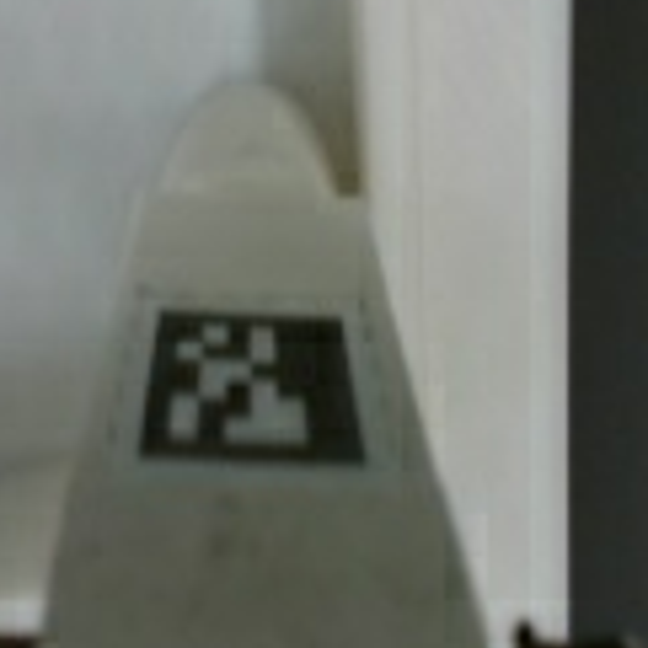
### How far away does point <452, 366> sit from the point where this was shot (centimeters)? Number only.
12.6

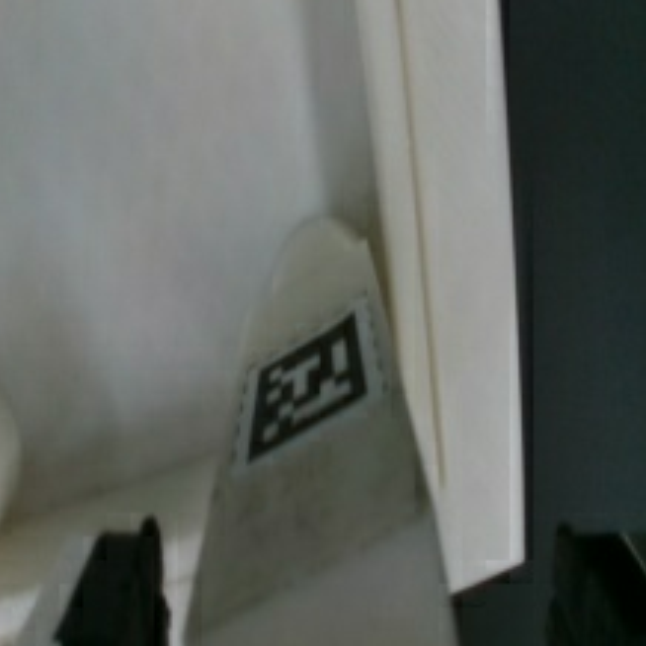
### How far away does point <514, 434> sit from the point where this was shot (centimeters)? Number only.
12.2

